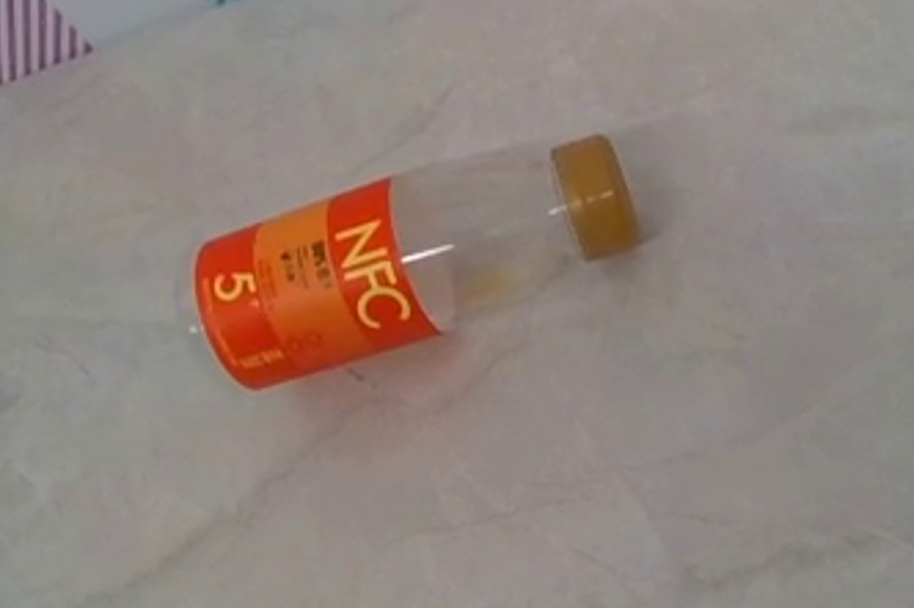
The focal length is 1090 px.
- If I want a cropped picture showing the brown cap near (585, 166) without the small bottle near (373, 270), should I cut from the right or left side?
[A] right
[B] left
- B
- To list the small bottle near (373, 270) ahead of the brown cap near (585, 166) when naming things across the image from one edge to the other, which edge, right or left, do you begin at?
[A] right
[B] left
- B
